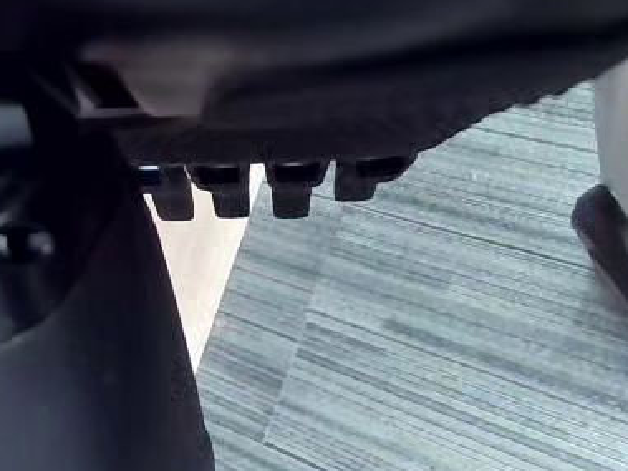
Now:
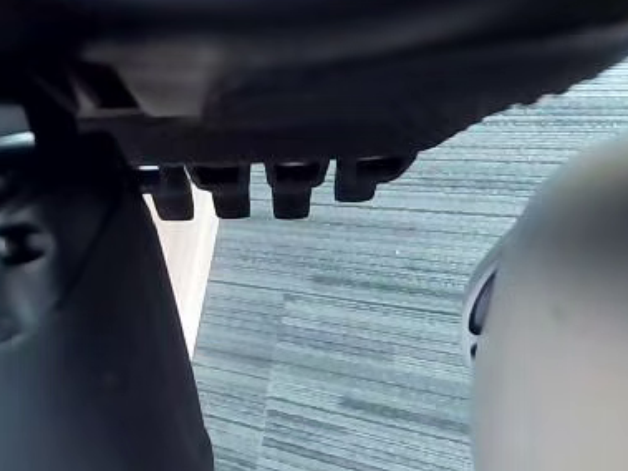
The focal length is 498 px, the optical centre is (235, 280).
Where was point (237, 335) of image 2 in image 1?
[286, 244]
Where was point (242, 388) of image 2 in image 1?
[283, 298]
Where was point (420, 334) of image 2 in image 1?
[481, 265]
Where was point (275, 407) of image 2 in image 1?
[315, 320]
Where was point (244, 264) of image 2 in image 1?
hidden
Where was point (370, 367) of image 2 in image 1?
[421, 293]
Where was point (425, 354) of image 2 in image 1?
[482, 286]
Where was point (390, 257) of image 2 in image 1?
[465, 181]
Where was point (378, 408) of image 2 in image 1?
[422, 335]
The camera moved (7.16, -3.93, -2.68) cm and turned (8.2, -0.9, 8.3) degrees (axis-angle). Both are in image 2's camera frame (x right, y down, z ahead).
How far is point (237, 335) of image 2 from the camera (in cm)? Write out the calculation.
Match in image 1: (286, 244)
Lens distortion: small
Corrected for the turn = (286, 244) rotated by (-8.2, 0.9, -8.3) degrees = (293, 308)
Shift in x = 293 - 237 = 56 px
Pixels from centre = 293 - 235 = 58 px
Depth = (focal length * move right - pixels from centre * move ahead) / shift = (498 * 7.16 - 58 * (-2.68)) / 56 = (3565.68 - (-155.44)) / 56 = 3721.12 / 56 = 66.4 cm
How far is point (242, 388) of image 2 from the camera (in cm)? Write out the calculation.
Match in image 1: (283, 298)
Lens distortion: small
Corrected for the turn = (283, 298) rotated by (-8.2, 0.9, -8.3) degrees = (299, 362)
Shift in x = 299 - 242 = 57 px
Pixels from centre = 299 - 235 = 64 px
Depth = (focal length * move right - pixels from centre * move ahead) / shift = (498 * 7.16 - 64 * (-2.68)) / 57 = (3565.68 - (-171.52)) / 57 = 3737.2 / 57 = 65.6 cm
